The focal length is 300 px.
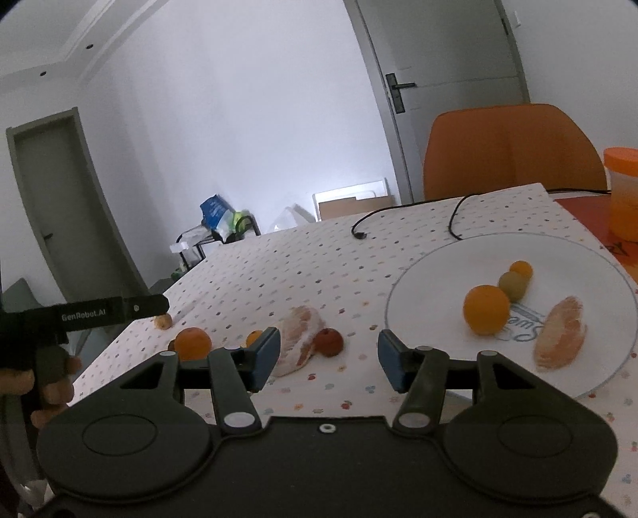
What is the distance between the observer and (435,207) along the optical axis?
48.7cm

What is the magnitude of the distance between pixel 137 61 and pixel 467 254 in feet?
8.82

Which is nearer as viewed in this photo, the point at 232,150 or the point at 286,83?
the point at 286,83

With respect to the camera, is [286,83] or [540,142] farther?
[286,83]

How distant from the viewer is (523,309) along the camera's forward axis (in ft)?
0.71

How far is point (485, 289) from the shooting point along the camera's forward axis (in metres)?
0.21

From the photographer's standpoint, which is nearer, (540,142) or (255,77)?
(540,142)

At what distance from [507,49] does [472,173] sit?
49.99 inches

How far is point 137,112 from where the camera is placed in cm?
183.0

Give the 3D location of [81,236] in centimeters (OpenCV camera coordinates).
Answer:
(-219.5, -24.3, 196.3)

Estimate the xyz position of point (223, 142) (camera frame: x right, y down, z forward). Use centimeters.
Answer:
(-71.1, -83.1, 181.8)

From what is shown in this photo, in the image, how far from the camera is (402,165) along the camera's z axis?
1.61 m

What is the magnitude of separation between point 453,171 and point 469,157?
0.06 m

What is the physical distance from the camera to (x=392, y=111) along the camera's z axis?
4.834 ft

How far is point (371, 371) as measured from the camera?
0.22 metres

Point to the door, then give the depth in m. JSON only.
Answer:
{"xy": [439, 80], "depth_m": 1.312}

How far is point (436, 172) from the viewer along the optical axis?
61.5cm

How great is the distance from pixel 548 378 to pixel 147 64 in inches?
106.08
